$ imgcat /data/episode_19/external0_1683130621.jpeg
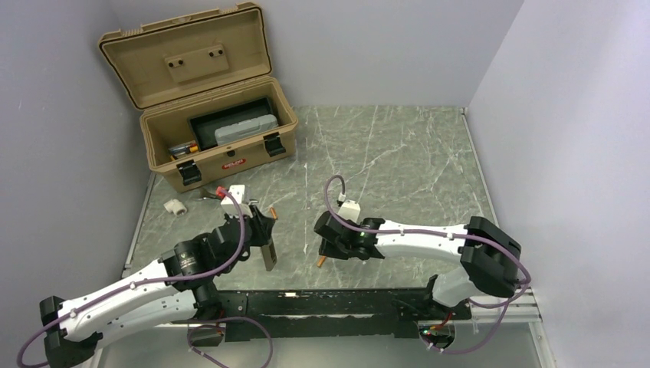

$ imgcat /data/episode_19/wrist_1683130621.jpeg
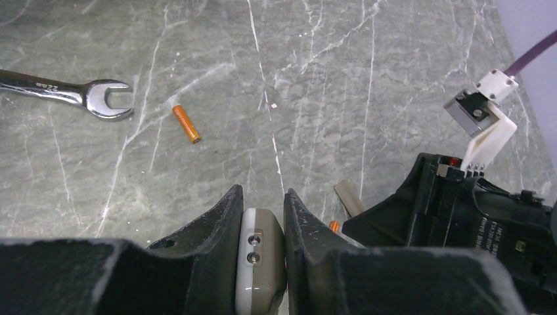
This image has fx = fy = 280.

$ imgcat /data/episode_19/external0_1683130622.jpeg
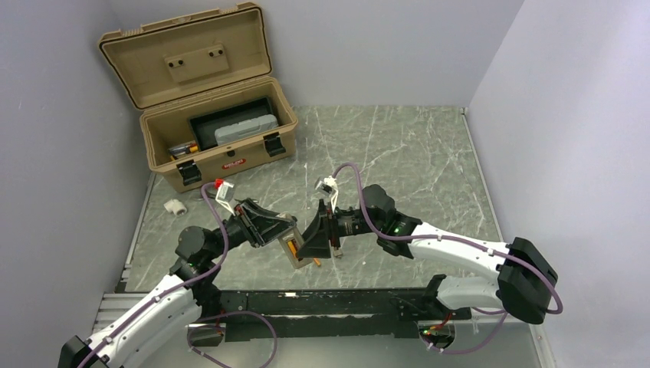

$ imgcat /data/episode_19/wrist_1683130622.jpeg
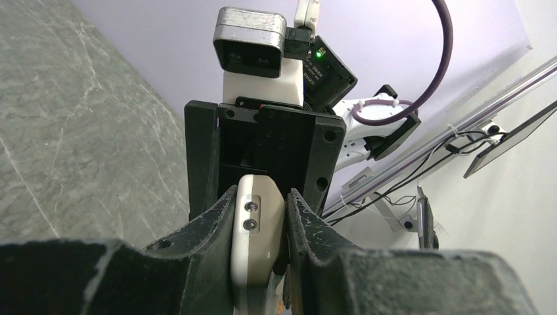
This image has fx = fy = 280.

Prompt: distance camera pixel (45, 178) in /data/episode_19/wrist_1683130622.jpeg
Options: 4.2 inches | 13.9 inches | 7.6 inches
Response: 13.9 inches

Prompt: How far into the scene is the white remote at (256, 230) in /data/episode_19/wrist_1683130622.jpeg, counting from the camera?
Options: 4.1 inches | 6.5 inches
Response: 4.1 inches

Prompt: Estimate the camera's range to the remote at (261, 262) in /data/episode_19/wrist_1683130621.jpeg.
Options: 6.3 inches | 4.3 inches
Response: 4.3 inches

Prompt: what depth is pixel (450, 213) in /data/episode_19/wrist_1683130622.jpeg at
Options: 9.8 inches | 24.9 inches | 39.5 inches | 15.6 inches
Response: 39.5 inches

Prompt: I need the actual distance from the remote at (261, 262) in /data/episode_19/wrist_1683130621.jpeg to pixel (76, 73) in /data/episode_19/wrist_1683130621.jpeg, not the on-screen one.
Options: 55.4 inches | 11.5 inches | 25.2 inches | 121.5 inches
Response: 11.5 inches

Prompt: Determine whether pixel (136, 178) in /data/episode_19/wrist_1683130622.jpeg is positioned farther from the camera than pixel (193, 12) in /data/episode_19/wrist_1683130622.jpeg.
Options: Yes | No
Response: No

